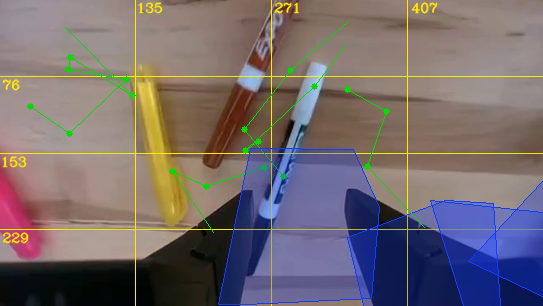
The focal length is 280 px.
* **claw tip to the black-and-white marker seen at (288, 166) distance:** 5 centimeters
